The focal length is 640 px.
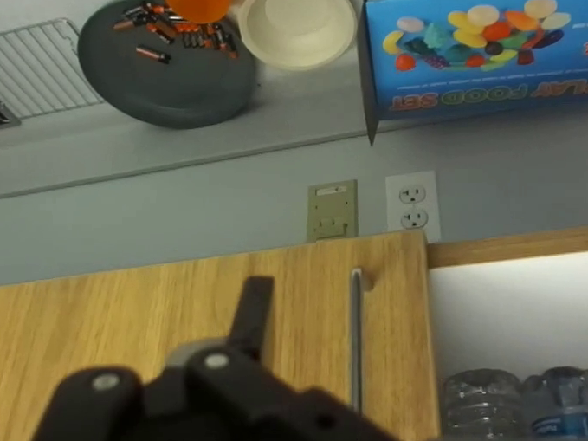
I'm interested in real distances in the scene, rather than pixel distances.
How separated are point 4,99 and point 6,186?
0.156 m

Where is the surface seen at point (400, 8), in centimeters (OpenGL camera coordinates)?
(10.8, 21.4, -63.7)

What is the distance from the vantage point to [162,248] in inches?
36.76

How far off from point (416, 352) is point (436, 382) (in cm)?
2.0

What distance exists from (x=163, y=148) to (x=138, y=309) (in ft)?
2.082

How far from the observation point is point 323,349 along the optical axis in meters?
0.372

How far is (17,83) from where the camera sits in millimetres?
1015

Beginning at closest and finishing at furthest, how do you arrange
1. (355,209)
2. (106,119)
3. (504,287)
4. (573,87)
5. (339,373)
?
(339,373) → (504,287) → (573,87) → (355,209) → (106,119)

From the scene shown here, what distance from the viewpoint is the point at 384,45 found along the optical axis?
0.678 meters

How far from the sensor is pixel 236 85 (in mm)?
964

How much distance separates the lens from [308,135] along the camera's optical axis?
3.089ft

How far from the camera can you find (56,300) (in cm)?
46.1

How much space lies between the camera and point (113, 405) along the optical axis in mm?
103

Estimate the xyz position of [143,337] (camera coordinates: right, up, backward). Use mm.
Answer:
(-98, -77, -420)

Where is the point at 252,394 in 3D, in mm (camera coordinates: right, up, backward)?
(-7, -29, -106)

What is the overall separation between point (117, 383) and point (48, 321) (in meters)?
0.376

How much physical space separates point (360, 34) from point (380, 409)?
1.424ft

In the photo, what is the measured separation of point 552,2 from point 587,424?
1.311 feet

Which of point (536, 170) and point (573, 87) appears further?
point (536, 170)

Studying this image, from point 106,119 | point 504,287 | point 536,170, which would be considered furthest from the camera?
point 106,119

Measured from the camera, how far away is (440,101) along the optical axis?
756 millimetres

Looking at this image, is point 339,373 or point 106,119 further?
point 106,119

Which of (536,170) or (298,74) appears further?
(298,74)
